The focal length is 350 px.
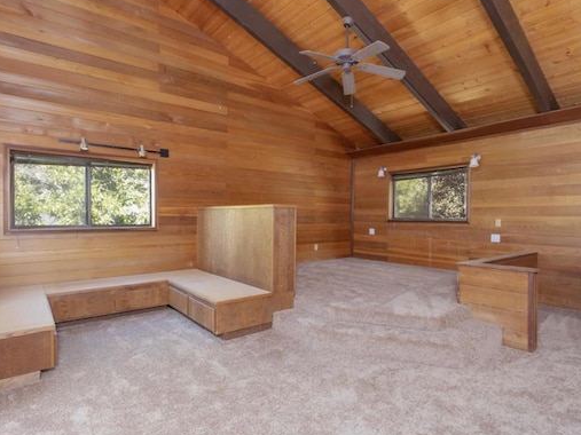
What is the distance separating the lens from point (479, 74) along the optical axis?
4.57m

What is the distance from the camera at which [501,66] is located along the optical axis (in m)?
4.34

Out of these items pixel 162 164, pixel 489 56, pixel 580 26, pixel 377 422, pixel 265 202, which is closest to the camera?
pixel 377 422

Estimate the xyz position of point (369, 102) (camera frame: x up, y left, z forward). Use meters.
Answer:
(1.93, -1.34, 5.91)

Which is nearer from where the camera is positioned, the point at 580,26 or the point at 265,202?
the point at 580,26

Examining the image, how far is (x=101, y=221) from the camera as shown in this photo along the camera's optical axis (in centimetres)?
475

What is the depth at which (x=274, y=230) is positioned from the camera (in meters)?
3.66

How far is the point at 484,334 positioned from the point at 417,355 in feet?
2.34

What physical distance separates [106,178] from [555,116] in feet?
19.4

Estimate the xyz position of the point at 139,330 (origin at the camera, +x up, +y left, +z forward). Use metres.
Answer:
(-1.22, 1.62, 3.86)

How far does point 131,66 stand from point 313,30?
8.22ft

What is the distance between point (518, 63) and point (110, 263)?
5.57m

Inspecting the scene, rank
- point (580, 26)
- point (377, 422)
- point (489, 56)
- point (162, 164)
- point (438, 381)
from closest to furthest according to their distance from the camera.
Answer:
point (377, 422), point (438, 381), point (580, 26), point (489, 56), point (162, 164)

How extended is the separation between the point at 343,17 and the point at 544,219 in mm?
3685

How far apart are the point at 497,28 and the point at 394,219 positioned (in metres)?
3.54

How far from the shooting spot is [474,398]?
234cm

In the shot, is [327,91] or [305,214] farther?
[305,214]

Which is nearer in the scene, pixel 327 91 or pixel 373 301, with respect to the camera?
pixel 373 301

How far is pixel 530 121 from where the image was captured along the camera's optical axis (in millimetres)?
4648

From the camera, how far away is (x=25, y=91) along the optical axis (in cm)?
424

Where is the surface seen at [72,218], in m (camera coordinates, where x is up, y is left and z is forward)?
(-0.01, 2.73, 4.58)

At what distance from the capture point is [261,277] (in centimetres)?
387

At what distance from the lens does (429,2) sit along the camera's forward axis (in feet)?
12.9
